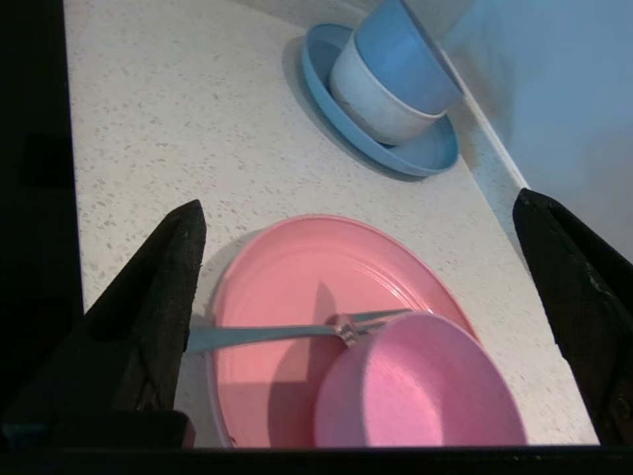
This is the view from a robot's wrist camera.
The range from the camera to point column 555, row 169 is 48.2 cm.
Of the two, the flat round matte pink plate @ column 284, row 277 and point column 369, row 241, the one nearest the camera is the flat round matte pink plate @ column 284, row 277.
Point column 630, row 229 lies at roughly 42.9 cm from the camera.
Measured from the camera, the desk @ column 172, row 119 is 29.1 cm away.
